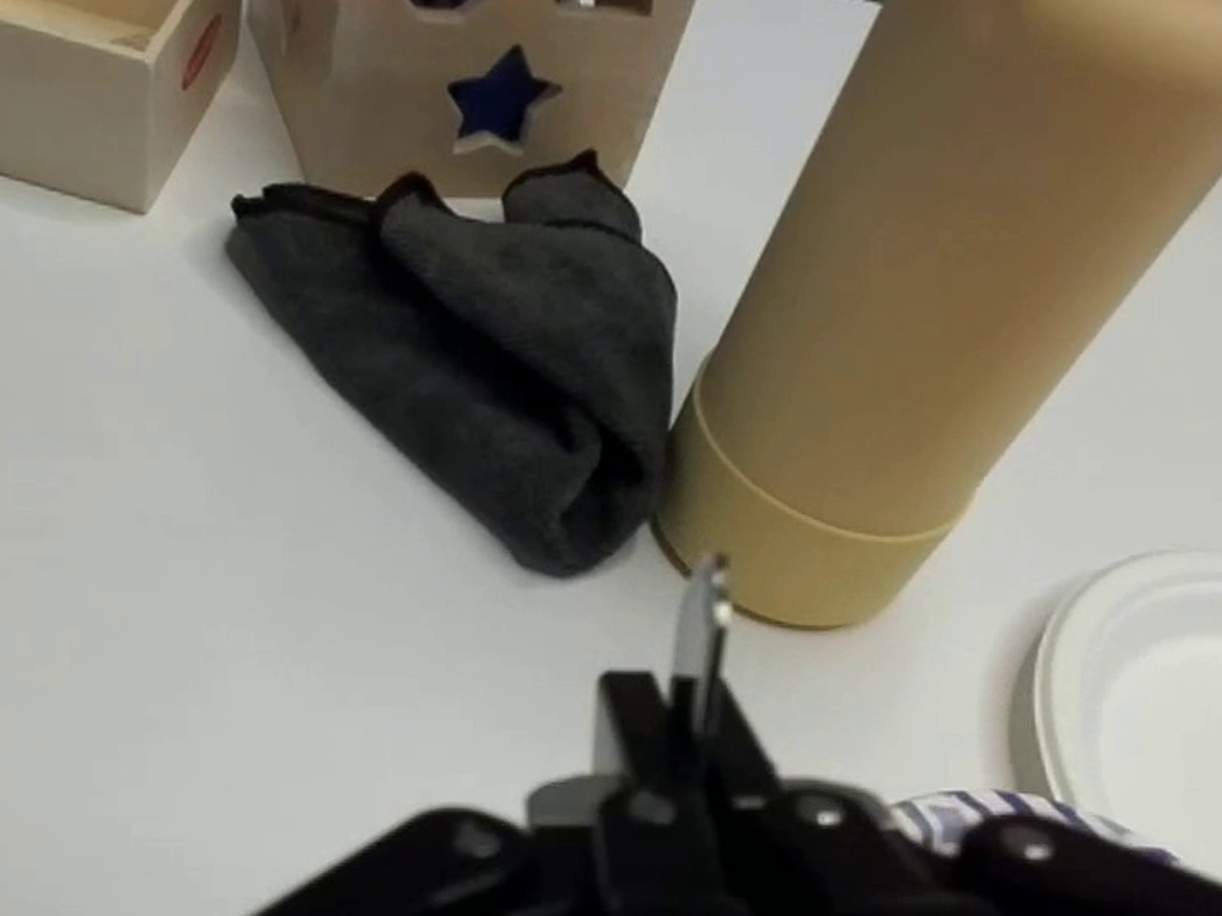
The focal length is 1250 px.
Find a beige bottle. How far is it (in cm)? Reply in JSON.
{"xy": [1045, 117], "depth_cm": 27.4}
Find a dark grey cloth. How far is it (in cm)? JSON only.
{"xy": [482, 330], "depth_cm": 41.8}
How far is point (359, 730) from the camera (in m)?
0.347
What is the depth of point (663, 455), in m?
0.398
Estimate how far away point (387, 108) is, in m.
0.478
